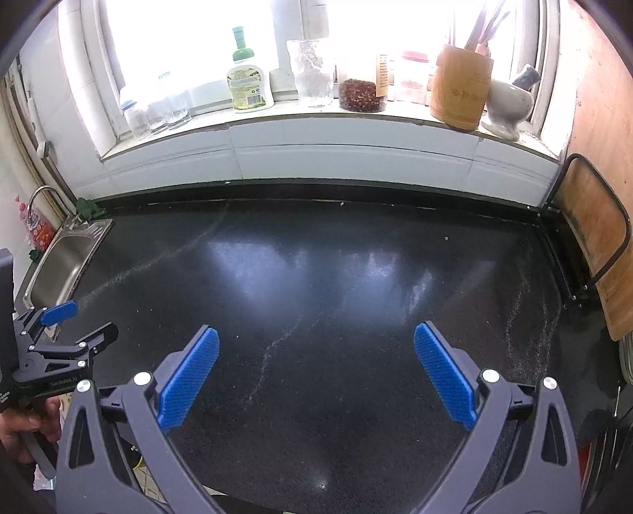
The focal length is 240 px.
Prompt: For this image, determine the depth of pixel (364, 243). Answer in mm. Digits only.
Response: 393

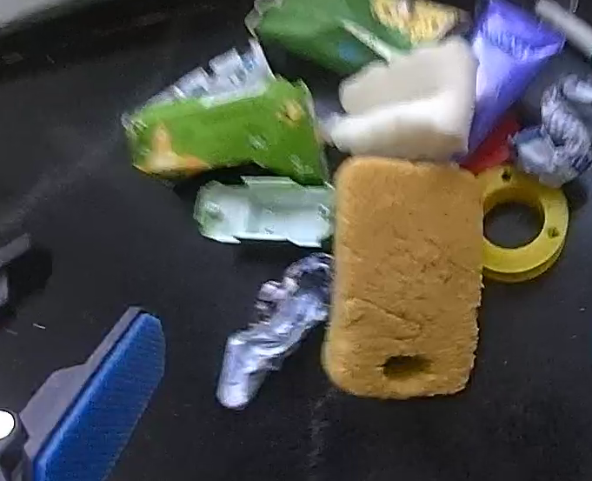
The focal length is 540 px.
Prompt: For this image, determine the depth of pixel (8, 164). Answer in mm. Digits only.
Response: 448

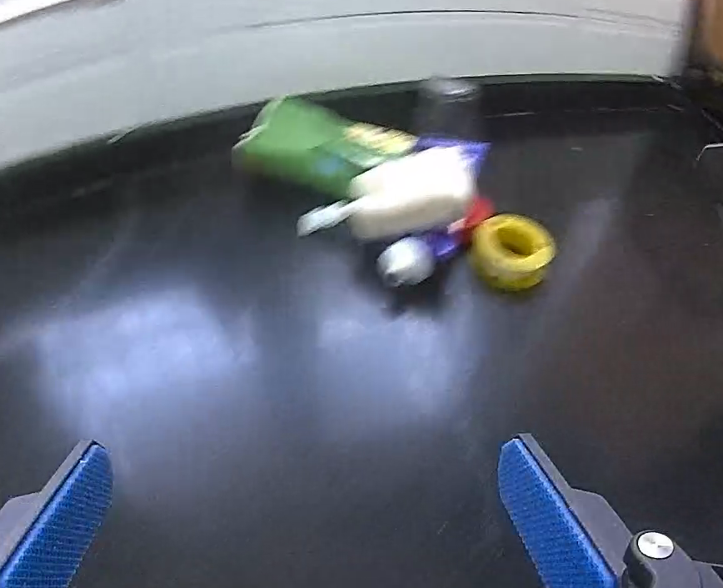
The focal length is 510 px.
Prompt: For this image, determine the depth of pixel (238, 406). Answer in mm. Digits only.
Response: 277

